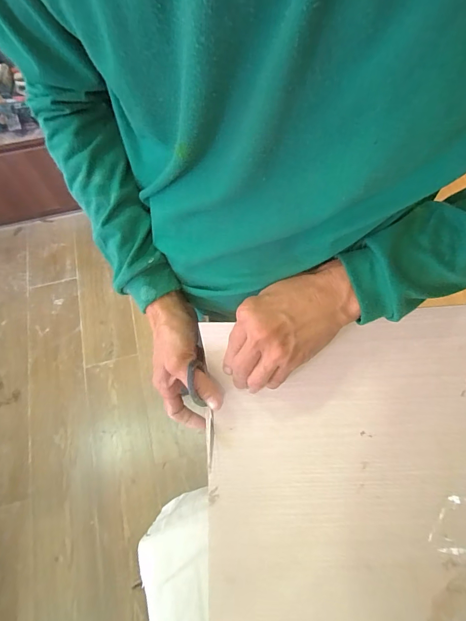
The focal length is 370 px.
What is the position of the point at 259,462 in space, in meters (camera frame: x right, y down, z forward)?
(0.030, 0.168, 0.403)

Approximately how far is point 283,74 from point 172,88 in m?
0.09

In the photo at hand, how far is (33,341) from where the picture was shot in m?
1.50

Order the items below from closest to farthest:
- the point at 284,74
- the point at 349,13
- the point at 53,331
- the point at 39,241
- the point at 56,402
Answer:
1. the point at 349,13
2. the point at 284,74
3. the point at 56,402
4. the point at 53,331
5. the point at 39,241

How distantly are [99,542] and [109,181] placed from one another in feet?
3.95

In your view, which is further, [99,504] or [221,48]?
[99,504]

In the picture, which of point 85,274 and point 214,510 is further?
point 85,274

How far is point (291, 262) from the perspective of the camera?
0.33 m

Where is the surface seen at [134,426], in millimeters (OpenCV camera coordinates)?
(-344, 411, 1319)

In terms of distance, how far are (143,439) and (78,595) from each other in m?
0.46

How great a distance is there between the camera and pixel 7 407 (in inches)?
54.61

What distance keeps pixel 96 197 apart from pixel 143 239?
0.199ft

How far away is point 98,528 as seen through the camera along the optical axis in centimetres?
118.8

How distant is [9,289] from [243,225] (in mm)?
1621

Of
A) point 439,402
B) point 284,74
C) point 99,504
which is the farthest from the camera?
point 99,504

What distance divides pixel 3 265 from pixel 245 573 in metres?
1.71

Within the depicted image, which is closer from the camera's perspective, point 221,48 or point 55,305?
point 221,48

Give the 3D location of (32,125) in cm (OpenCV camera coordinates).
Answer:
(-71.8, -66.9, 138.9)

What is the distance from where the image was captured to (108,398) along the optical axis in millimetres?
1371

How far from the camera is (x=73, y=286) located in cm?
159.3

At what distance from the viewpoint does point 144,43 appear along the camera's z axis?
21.9 cm

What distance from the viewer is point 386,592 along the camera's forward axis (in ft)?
1.18

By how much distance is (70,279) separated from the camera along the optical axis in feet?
5.27
